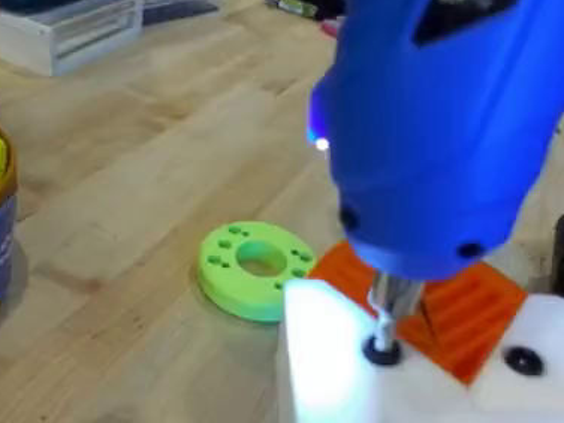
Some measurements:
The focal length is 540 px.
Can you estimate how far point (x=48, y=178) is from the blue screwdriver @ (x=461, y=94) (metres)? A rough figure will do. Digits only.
0.39
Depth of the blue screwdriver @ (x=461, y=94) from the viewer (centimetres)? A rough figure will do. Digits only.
12
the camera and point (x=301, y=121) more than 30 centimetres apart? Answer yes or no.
Yes.
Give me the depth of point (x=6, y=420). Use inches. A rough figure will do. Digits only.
11
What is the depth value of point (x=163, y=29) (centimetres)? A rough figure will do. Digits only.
75
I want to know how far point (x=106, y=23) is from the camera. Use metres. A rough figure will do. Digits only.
0.65
